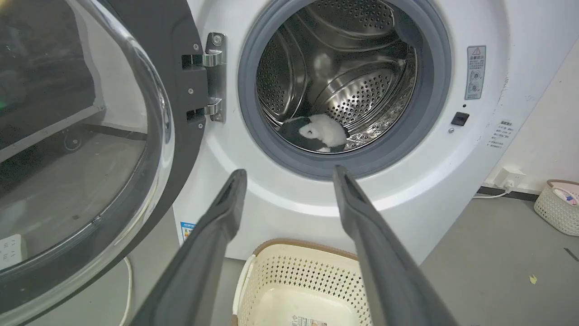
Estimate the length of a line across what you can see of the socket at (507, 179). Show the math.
Real size: about 10.5 cm
Opposite edges: (502, 188), (515, 168)
Size in the image = sqrt((515 - 502)^2 + (188 - 168)^2) = 24 px
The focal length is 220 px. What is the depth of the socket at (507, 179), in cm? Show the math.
Distance from the camera = focal length * real size / size in the image = 220 * 10.5 / 24 = 96.2 cm
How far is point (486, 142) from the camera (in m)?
0.359
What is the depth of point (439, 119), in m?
0.371
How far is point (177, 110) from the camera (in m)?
0.296
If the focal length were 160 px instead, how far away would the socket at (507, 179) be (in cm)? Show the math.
Distance from the camera = focal length * real size / size in the image = 160 * 10.5 / 24 = 70.0 cm
